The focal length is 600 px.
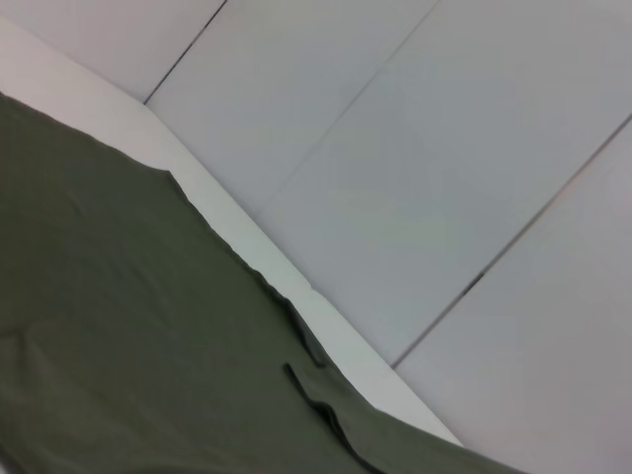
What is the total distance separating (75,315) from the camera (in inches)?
15.25

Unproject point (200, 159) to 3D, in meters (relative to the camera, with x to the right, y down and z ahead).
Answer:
(-0.220, -0.166, 1.222)

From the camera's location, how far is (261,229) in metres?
1.128

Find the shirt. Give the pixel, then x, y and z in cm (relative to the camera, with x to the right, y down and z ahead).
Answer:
[118, 346], at (-12.4, 6.8, 39.3)

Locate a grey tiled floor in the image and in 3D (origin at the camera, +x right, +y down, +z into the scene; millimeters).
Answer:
[445, 147], at (225, -155, 998)

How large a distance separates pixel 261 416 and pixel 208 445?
8.9 centimetres

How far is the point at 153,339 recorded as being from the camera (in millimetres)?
436

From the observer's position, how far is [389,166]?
1.037 metres

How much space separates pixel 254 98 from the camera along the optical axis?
119.9 centimetres

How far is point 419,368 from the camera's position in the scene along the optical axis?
3.064ft

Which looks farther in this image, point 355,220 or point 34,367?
point 355,220

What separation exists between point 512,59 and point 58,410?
903 millimetres

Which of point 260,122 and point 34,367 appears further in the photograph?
point 260,122

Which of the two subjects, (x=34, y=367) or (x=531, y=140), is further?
(x=531, y=140)

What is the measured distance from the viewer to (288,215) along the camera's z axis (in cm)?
110.6

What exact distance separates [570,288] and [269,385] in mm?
535

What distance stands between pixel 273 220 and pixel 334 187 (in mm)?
134

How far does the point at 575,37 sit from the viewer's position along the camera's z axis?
3.106 ft

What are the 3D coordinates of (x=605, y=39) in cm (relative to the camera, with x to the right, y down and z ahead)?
(45.1, -30.9, 92.5)
